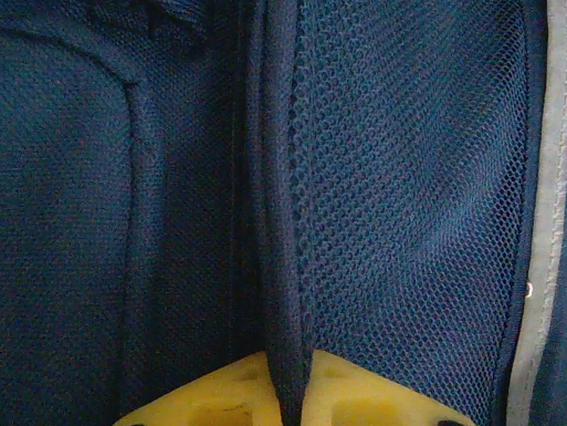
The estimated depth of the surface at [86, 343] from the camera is 9.6 centimetres.
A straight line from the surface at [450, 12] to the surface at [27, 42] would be 11.7 centimetres long.
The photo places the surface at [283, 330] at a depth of 8.2 centimetres.
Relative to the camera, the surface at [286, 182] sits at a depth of 8.5 centimetres.
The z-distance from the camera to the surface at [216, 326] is 10.4 centimetres.
